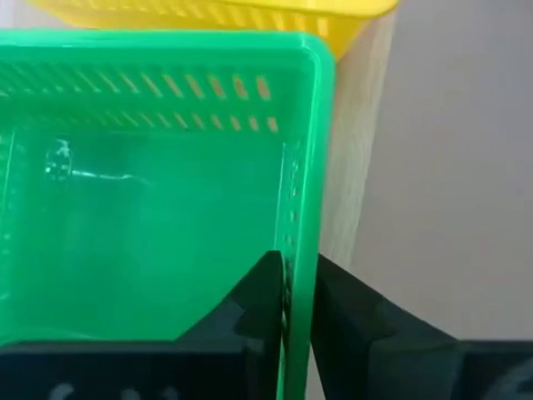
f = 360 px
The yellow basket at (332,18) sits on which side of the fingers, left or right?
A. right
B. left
A.

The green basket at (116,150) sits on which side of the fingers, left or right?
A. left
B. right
A.

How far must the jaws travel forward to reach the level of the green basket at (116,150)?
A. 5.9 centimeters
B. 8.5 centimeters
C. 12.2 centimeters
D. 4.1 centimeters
B.

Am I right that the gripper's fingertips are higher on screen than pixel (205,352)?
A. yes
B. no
A.

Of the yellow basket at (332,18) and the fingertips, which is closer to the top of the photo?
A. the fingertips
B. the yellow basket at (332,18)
B.

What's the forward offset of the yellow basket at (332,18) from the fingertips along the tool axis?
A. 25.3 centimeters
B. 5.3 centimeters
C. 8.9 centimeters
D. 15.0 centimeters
C.

